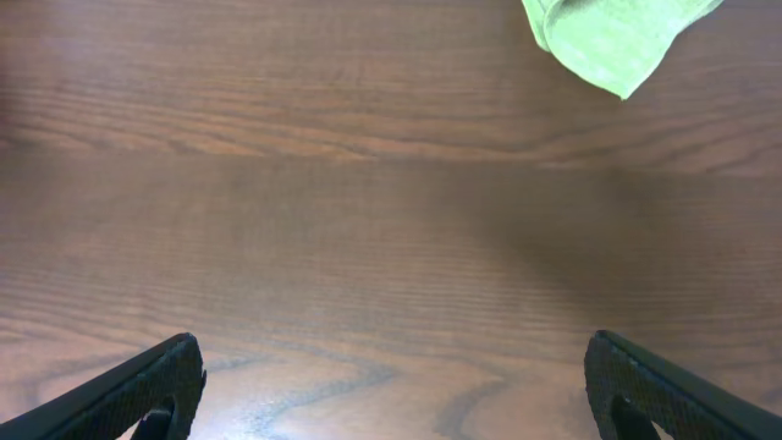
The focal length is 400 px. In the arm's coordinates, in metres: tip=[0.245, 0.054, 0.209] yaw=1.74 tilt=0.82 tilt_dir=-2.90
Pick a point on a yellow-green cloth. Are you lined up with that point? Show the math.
Yellow-green cloth: pixel (609, 37)
Going straight down, the gripper lands at: (410, 377)
Error right in the image ≈ 0.185 m
Error up in the image ≈ 0.283 m
Image right, in the arm's axes = (cos(yaw), sin(yaw)) = (cos(1.74), sin(1.74)) = (-0.168, 0.986)
Image up, in the arm's axes = (-sin(yaw), cos(yaw)) = (-0.986, -0.168)
Move = error right * image right + error up * image up = 0.185 * (-0.168, 0.986) + 0.283 * (-0.986, -0.168) = (-0.310, 0.135) m
Goal = tip + move = (0.245, 0.054) + (-0.310, 0.135) = (-0.065, 0.189) m
Length of the move = sqrt((-0.310)^2 + 0.135^2) = 0.338 m
Lined up (within 0.02 m)? 0.338 >= 0.02, so no
